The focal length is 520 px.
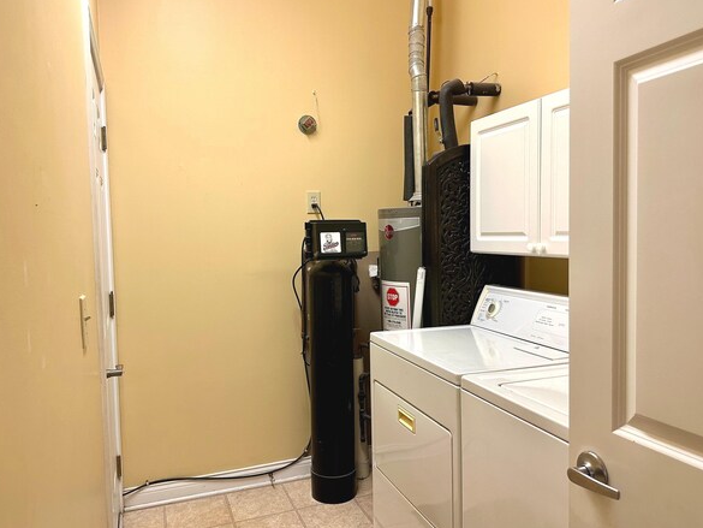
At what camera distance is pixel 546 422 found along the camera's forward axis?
1.26 metres

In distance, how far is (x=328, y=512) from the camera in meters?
2.52

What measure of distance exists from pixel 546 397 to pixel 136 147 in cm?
213

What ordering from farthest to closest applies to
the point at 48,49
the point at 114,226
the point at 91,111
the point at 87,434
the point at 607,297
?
the point at 114,226 → the point at 91,111 → the point at 87,434 → the point at 48,49 → the point at 607,297

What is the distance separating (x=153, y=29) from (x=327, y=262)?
4.61 ft

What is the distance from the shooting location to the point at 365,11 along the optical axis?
2908 millimetres

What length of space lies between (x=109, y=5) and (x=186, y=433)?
2.11 m

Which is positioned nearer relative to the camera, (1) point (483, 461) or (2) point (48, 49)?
(2) point (48, 49)

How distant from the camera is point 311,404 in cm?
265

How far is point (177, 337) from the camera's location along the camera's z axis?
263cm

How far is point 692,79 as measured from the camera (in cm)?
74

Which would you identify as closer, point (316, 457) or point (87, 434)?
point (87, 434)

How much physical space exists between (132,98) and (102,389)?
1.44 m

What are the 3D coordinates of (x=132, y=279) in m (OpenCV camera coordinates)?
(-1.07, 0.08, 2.53)

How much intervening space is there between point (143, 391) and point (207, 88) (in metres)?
1.55

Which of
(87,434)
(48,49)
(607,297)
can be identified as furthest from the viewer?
(87,434)

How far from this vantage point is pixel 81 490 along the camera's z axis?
3.78 feet

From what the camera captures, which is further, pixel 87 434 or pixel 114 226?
pixel 114 226

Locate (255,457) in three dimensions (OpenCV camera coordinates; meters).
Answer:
(-0.51, 1.03, 2.80)

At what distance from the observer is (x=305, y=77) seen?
2816 millimetres

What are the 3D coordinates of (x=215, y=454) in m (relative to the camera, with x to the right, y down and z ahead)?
(-0.71, 0.99, 2.72)

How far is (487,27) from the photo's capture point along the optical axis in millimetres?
2611

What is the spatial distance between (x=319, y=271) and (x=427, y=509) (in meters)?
1.17
